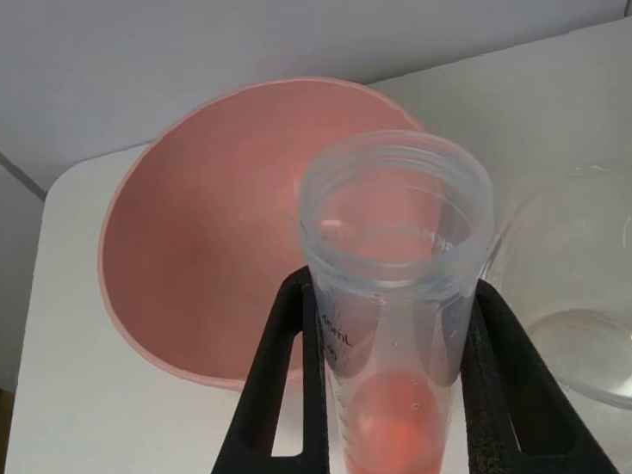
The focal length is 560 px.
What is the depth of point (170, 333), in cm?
24.9
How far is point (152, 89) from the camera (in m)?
0.331
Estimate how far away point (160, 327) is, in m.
0.246
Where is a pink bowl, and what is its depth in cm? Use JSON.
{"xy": [201, 255], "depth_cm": 29.0}
